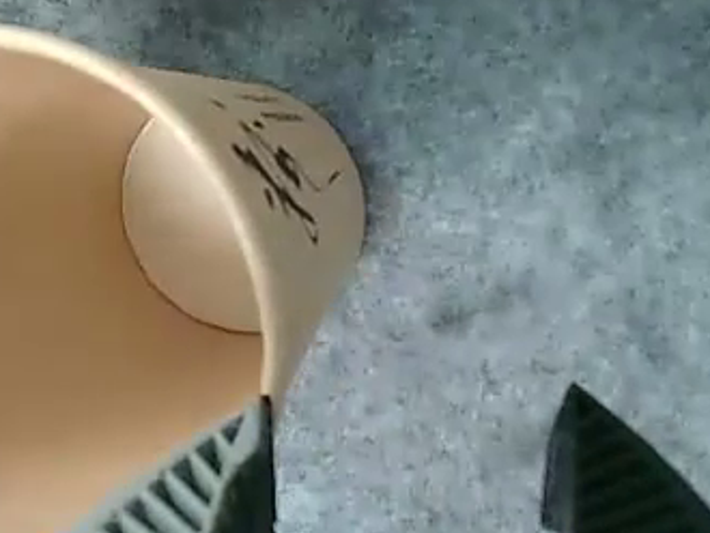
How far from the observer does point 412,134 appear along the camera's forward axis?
18.0 centimetres

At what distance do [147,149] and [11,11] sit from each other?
0.034 m

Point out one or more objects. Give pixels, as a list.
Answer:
- paper cup (44, 284)

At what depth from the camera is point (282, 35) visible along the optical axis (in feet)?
0.581

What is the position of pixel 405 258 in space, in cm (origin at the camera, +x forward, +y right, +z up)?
(18.6, 1.0, 0.1)

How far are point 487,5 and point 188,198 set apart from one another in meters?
0.067

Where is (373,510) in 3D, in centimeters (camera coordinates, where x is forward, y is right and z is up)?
(20.1, 0.4, -5.1)

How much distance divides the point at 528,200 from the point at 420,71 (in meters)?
0.031

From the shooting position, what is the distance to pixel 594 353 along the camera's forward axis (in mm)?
187

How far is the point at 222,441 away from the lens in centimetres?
11.6

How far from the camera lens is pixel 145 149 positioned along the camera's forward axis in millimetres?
190

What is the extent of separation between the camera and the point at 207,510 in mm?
105

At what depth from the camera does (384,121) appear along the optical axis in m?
0.180

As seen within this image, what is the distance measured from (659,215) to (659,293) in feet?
0.049

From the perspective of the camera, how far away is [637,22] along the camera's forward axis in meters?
0.171
